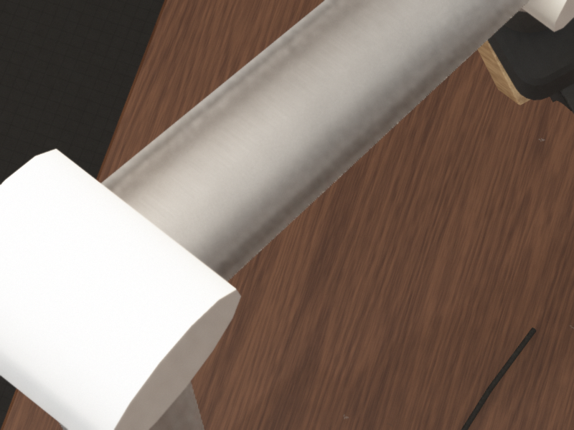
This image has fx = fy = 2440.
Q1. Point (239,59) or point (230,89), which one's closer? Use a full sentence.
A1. Comparing how far point (230,89) and point (239,59) are from the camera, the nearer is point (230,89).

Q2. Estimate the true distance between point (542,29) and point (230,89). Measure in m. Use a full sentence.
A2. A straight line from point (542,29) to point (230,89) would be 0.36 m long.

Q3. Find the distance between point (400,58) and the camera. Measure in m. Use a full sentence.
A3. Looking through the camera, point (400,58) is about 1.02 m away.

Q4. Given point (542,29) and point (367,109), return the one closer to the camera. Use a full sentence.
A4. Of point (542,29) and point (367,109), the camera is closer to point (367,109).

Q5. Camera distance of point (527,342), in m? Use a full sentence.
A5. Along the camera's viewing axis, point (527,342) is 1.62 m out.

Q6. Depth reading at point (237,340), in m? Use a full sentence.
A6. The camera sees point (237,340) at a depth of 1.60 m.

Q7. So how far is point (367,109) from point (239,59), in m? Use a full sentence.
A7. Measured point to point, point (367,109) and point (239,59) are 0.69 m apart.

